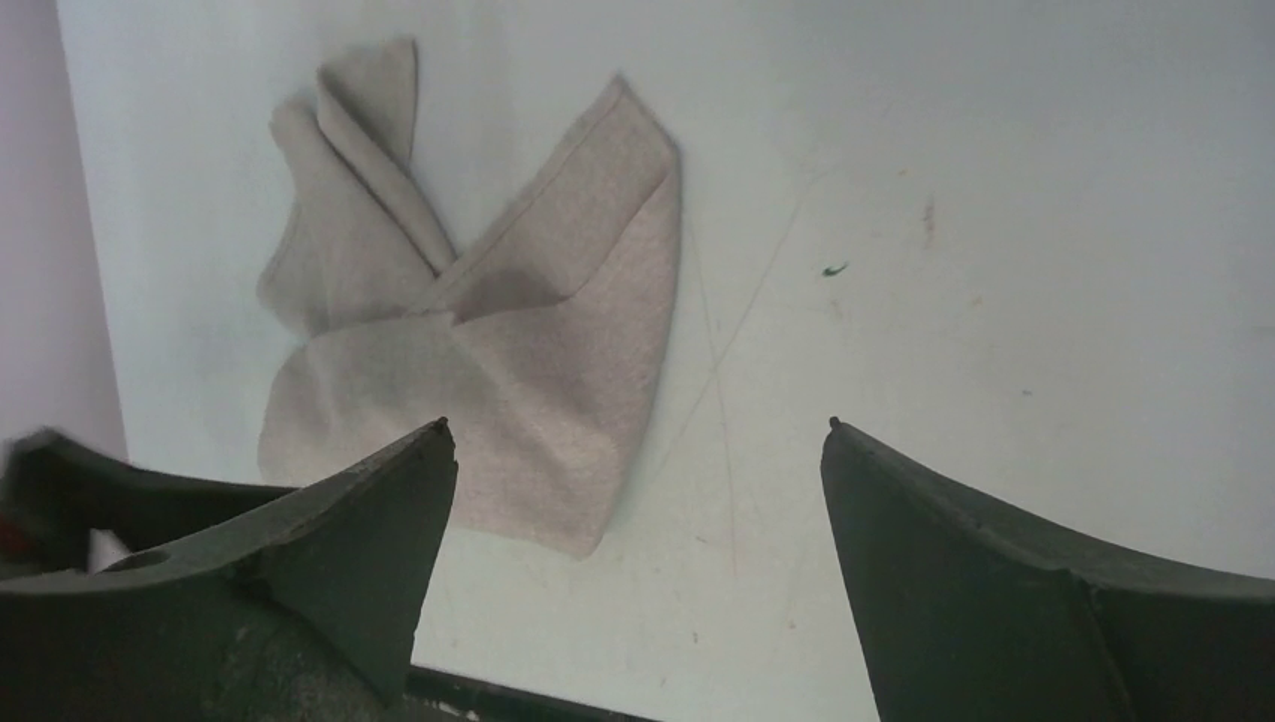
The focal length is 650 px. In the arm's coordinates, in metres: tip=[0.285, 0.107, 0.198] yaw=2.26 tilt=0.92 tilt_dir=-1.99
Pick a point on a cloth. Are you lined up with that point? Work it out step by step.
Cloth: pixel (507, 339)
Where the gripper would land if lowered straight down: (833, 365)
Error right in the picture ~ -0.199 m
Error up in the picture ~ 0.006 m
Picture right, in the arm's axes = (cos(yaw), sin(yaw)) = (cos(2.26), sin(2.26)) = (-0.636, 0.772)
Picture up, in the arm's axes = (-sin(yaw), cos(yaw)) = (-0.772, -0.636)
Move = error right * picture right + error up * picture up = -0.199 * (-0.636, 0.772) + 0.006 * (-0.772, -0.636) = (0.122, -0.157) m
New position = tip + move = (0.285, 0.107) + (0.122, -0.157) = (0.407, -0.050) m
Distance to move = sqrt(0.122**2 + (-0.157)**2) = 0.199 m
Lined up (within 0.02 m)? 0.199 >= 0.02, so no
